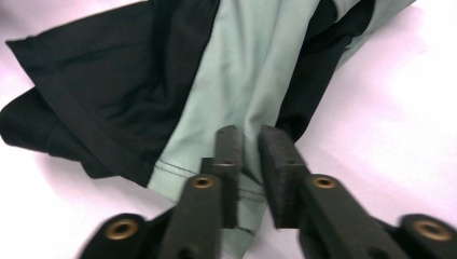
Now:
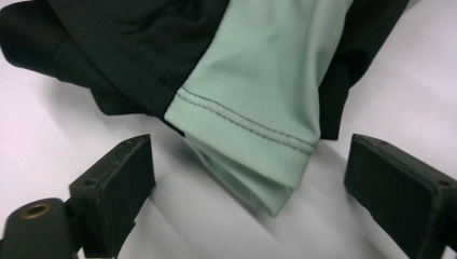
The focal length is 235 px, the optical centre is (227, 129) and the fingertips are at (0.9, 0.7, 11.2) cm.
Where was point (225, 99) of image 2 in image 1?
[195, 167]
